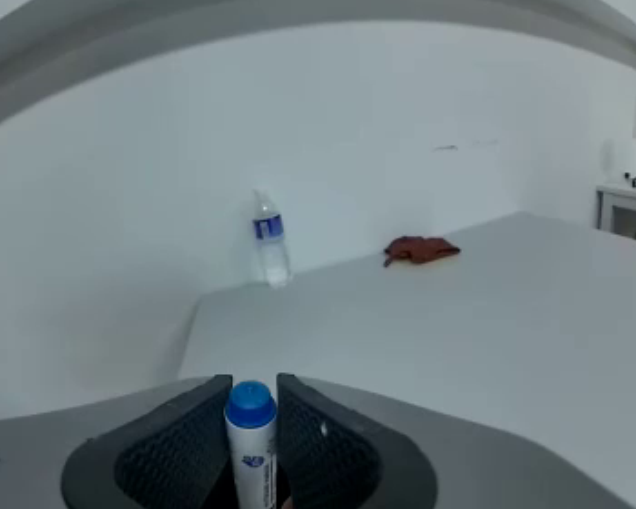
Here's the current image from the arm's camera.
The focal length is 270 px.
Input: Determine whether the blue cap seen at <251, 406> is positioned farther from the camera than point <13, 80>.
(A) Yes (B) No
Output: (B) No
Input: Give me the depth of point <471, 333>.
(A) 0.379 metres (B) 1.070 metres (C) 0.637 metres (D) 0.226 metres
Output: (A) 0.379 metres
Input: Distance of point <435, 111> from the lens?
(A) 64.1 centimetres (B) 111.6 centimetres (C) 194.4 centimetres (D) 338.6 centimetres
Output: (A) 64.1 centimetres
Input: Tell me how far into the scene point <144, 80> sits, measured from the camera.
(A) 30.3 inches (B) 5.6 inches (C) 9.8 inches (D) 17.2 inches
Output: (D) 17.2 inches
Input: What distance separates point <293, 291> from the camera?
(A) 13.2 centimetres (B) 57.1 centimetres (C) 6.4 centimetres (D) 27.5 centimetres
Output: (B) 57.1 centimetres
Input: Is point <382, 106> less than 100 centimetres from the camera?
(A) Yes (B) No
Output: (A) Yes
